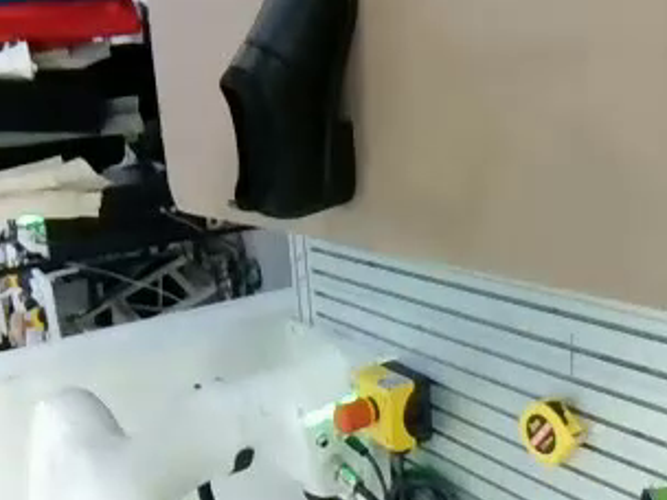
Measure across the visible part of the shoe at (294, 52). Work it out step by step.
Actual size ≈ 8.9 cm
Edges: (238, 51), (348, 53)
Size in the image = √((348 - 238)² + (53 - 51)²) = 110 px
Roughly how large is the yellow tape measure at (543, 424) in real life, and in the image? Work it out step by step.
Actual size ≈ 5.9 cm
Edges: (527, 408), (571, 452)
Size in the image = √((571 - 527)² + (452 - 408)²) = 62 px
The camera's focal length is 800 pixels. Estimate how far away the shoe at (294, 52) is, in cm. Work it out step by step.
Distance = focal length · actual size / size in the image = 800 · 8.9 / 110 = 64.7 cm
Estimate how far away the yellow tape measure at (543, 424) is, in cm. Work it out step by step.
Distance = focal length · actual size / size in the image = 800 · 5.9 / 62 = 76.1 cm
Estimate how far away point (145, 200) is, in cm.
271.7
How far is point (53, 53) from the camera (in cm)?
167.7
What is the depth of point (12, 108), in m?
1.608
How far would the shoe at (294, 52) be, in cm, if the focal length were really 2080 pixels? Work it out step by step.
Distance = focal length · actual size / size in the image = 2080 · 8.9 / 110 = 168.3 cm
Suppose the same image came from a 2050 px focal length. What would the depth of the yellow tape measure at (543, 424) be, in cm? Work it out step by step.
Distance = focal length · actual size / size in the image = 2050 · 5.9 / 62 = 195.1 cm
